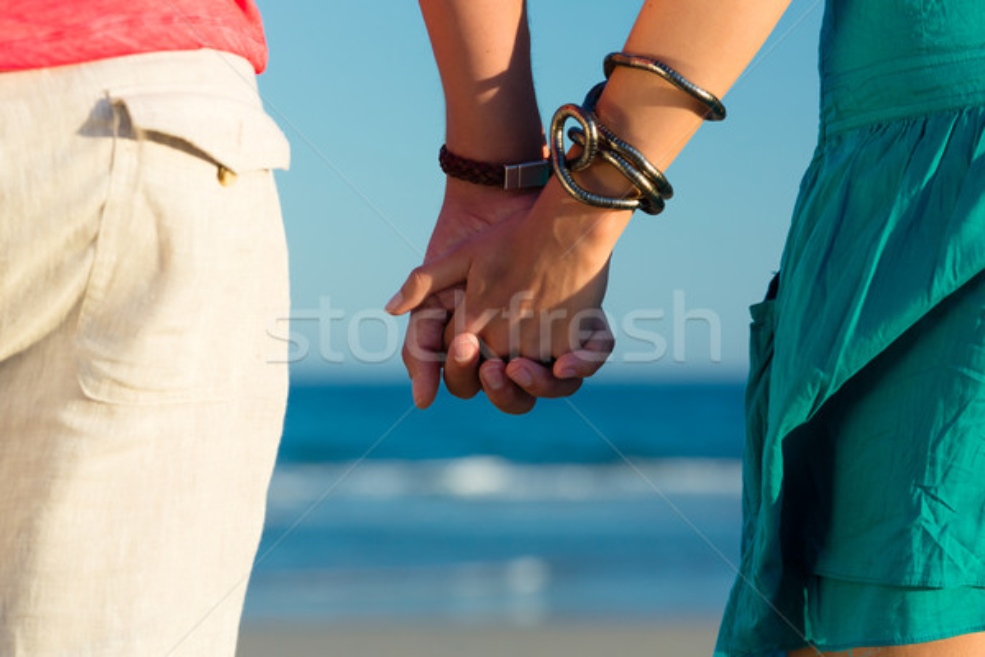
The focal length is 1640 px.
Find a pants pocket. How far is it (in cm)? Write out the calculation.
Location: (186, 252)
Opposite edges: (169, 399), (206, 94)
Size in pixels = √((206 - 169)² + (399 - 94)²) = 307 px
Real size ≈ 17.5 cm
Depth = focal length · real size / size in pixels = 1640 · 17.5 / 307 = 93.5 cm
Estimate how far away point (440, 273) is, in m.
1.342
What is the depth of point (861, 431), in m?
1.026
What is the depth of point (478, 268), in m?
1.312
